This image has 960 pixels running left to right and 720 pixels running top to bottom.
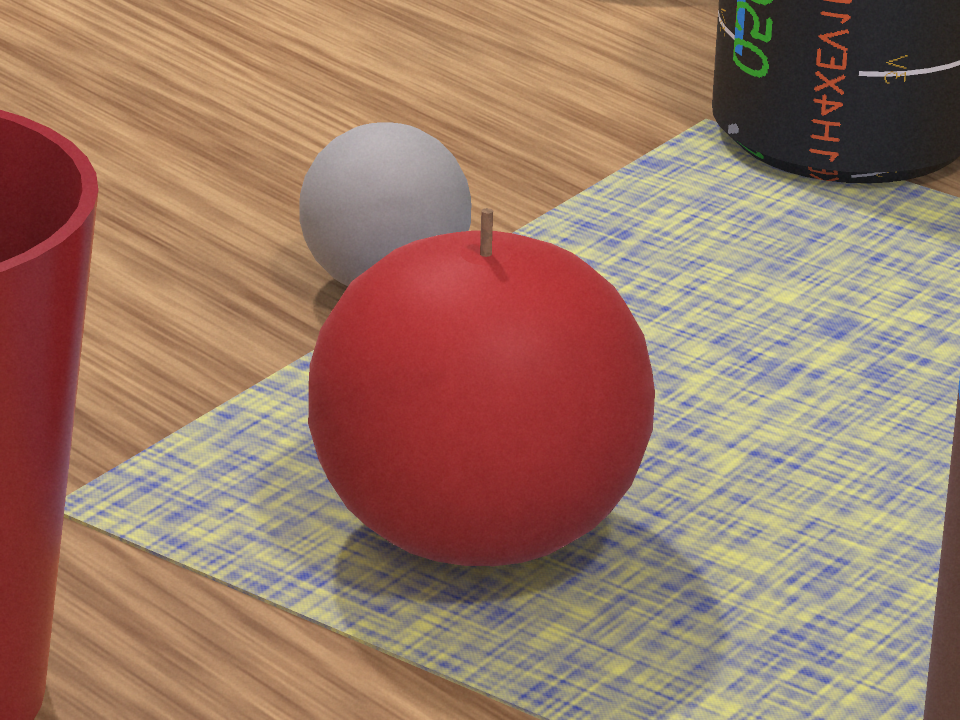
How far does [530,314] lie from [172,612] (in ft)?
0.328

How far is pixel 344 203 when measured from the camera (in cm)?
86.0

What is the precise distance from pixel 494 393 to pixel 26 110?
0.290 m

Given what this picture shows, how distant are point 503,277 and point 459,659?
8.0cm

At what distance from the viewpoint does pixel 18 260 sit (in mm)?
646

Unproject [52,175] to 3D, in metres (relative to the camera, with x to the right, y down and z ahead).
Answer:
(-0.084, -0.036, 0.694)

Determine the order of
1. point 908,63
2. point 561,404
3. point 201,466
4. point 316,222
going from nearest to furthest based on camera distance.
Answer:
1. point 561,404
2. point 201,466
3. point 316,222
4. point 908,63

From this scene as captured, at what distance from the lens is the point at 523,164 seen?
0.958 metres

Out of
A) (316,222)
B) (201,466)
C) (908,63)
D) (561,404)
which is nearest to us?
(561,404)

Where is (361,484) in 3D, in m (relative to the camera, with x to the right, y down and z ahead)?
(-0.025, 0.026, 0.747)

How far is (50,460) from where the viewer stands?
681 mm

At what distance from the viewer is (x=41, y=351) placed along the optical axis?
26.05 inches

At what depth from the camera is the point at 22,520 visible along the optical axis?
0.680 m

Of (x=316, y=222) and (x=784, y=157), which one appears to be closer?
(x=316, y=222)

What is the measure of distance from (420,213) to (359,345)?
12.2 centimetres

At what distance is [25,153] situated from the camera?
2.295ft

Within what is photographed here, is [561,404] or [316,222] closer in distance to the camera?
[561,404]

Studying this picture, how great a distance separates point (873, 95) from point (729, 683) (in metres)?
0.246

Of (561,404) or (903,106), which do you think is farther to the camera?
(903,106)

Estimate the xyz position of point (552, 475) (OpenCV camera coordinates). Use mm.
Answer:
(15, 24, 737)

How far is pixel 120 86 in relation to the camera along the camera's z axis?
99.5cm

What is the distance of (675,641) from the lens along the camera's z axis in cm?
74.8

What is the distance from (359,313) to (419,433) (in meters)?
0.032
